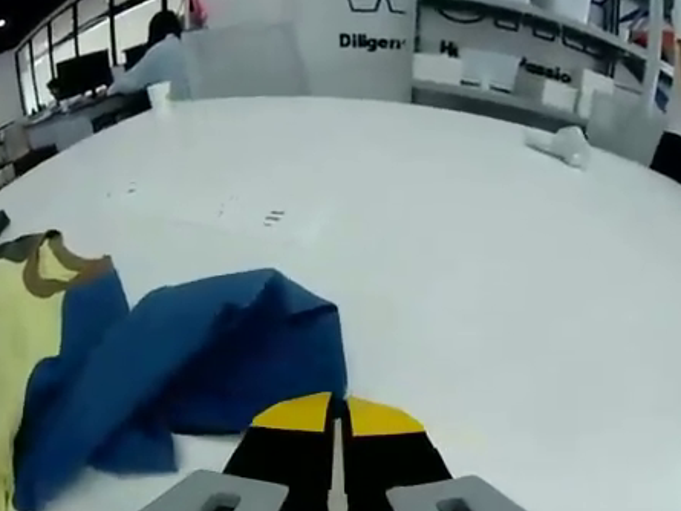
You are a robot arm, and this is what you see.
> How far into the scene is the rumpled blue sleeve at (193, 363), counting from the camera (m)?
0.134 metres.
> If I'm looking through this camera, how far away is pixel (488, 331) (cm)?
17.7 centimetres.
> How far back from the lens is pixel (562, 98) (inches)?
55.3 inches.
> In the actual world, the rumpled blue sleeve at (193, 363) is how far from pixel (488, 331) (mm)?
163 millimetres.
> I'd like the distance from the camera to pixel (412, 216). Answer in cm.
27.9 centimetres.
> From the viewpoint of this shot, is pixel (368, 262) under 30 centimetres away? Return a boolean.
True
